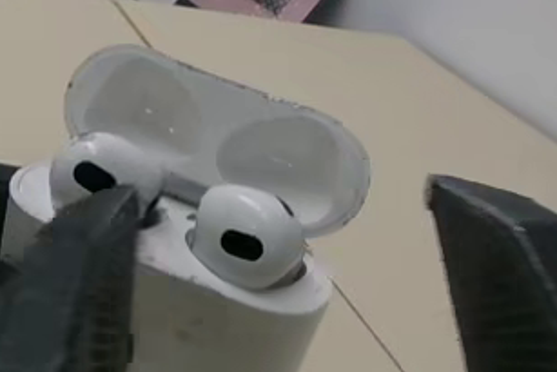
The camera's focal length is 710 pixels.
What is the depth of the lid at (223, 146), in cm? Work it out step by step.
True size ~ 5.1 cm
Opposite edges: (69, 89), (364, 198)
Size in pixels = sqrt((364 - 69)**2 + (198 - 89)**2) = 314 px
Depth = focal length * true size / size in pixels = 710 * 5.1 / 314 = 11.5 cm
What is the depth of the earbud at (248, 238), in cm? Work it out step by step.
True size ~ 1.6 cm
Opposite edges: (195, 225), (303, 252)
Size in pixels = sqrt((303 - 195)**2 + (252 - 225)**2) = 111 px
Depth = focal length * true size / size in pixels = 710 * 1.6 / 111 = 10.2 cm
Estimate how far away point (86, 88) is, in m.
0.119
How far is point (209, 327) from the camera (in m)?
0.107
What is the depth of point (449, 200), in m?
0.103
